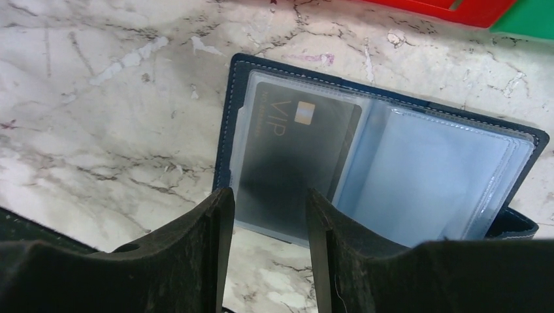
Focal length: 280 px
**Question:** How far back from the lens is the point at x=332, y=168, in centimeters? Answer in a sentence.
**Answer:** Looking through the camera, the point at x=332, y=168 is about 15.0 centimeters away.

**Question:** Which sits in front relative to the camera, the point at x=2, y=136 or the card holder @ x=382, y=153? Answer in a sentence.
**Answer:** When the point at x=2, y=136 and the card holder @ x=382, y=153 are compared by distance to the camera, the closer is the card holder @ x=382, y=153.

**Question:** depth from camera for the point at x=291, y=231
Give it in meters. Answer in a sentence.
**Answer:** The point at x=291, y=231 sits 0.171 meters from the camera.

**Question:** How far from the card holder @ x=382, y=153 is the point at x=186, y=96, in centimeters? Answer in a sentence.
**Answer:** As the crow flies, the point at x=186, y=96 to the card holder @ x=382, y=153 is 11.2 centimeters.

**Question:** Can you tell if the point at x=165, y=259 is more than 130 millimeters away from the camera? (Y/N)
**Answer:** N.

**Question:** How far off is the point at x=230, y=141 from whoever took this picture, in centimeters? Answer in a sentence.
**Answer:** Seen from the camera, the point at x=230, y=141 lies at a depth of 16.1 centimeters.

